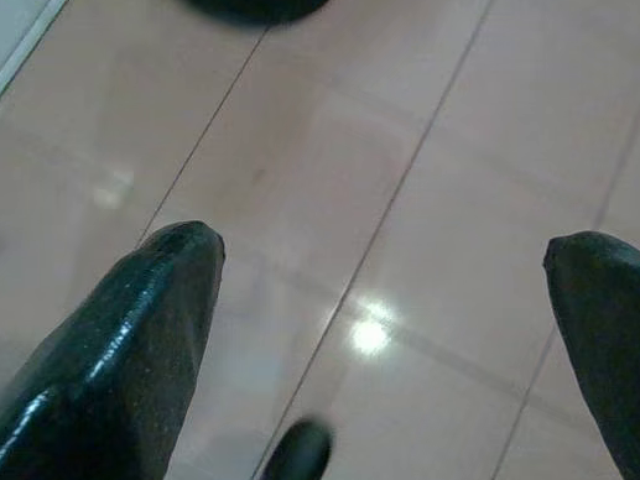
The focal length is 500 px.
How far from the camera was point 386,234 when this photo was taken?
0.73 meters

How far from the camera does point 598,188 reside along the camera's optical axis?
76.5 centimetres

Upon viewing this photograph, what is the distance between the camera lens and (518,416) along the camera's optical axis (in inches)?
27.11

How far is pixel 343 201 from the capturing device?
739mm

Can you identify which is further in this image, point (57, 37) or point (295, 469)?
point (57, 37)

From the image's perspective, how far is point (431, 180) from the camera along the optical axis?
74.6cm

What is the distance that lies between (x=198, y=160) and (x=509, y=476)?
608 mm

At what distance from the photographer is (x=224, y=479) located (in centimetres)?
65.3

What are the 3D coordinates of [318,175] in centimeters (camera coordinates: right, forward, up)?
(-0.2, 74.3, 9.7)

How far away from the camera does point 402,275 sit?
2.361 feet

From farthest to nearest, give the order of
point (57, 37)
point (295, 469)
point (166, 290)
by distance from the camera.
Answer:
1. point (57, 37)
2. point (295, 469)
3. point (166, 290)

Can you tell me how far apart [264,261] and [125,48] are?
1.300ft

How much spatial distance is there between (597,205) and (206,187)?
0.59m

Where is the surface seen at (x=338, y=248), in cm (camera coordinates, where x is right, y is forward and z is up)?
(2.7, 72.5, -1.0)

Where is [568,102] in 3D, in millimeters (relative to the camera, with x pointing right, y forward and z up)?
(395, 784, 220)

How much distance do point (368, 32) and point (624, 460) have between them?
80.5cm

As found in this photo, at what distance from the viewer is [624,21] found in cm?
80.3

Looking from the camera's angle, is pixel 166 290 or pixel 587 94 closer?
pixel 166 290

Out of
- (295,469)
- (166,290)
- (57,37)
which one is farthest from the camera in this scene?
(57,37)

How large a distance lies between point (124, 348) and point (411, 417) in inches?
26.78

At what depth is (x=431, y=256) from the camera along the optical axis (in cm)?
72.7

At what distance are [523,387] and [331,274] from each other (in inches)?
12.08

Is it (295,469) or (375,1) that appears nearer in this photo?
(295,469)
